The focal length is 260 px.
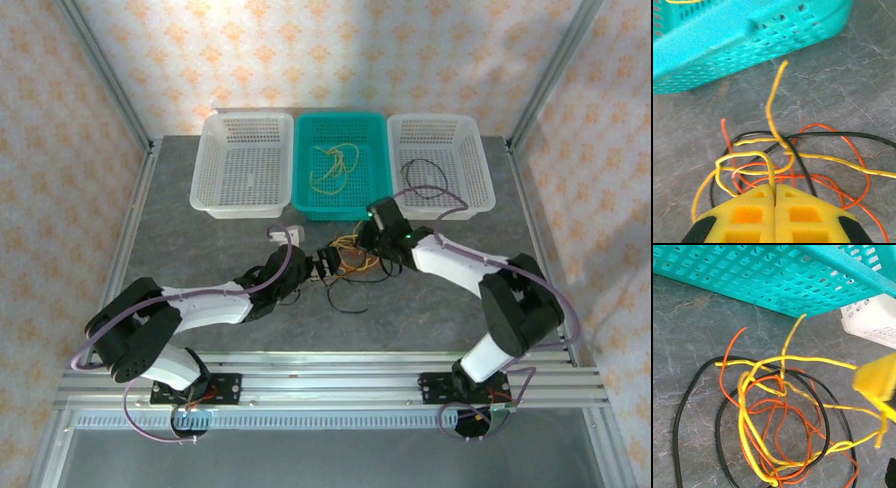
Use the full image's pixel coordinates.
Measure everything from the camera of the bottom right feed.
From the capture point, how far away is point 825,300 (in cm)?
24.7

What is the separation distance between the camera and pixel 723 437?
0.605 feet

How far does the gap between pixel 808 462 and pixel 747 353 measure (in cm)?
10.7

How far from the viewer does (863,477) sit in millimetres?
268

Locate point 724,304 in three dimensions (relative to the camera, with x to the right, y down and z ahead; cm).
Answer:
(-4.6, -5.7, 23.6)

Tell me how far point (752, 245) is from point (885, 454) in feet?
0.902

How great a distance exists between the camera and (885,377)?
15.9cm

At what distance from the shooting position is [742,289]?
0.726 feet

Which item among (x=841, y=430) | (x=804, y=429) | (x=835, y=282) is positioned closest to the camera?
(x=835, y=282)

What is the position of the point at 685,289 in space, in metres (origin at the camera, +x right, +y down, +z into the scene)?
(-0.075, -0.065, 0.214)

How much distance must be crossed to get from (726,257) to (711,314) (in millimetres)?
58

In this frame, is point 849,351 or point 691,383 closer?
point 691,383

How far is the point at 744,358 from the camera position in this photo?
221 millimetres

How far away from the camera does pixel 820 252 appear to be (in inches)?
6.07

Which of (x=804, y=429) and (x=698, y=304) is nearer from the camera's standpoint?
(x=698, y=304)

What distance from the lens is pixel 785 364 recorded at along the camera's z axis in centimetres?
25.8

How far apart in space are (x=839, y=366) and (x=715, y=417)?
18.5 centimetres
